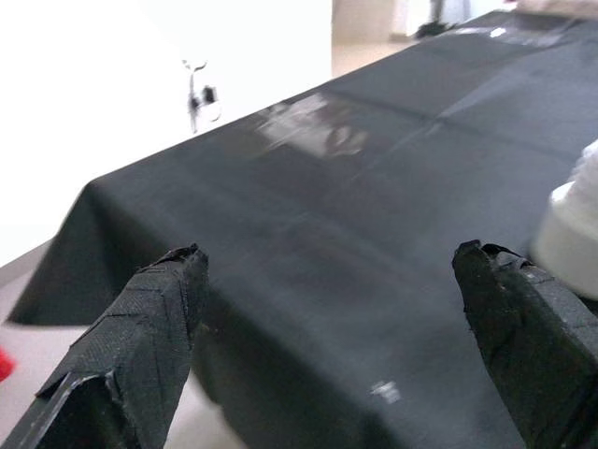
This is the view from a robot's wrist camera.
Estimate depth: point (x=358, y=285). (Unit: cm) 20.7 cm
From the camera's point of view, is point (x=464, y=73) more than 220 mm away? Yes
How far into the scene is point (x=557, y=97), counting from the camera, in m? 0.417 m
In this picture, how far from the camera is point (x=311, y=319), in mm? 190 mm
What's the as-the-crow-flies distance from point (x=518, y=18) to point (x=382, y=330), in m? 0.894 m
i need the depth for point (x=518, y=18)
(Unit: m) 0.800 m
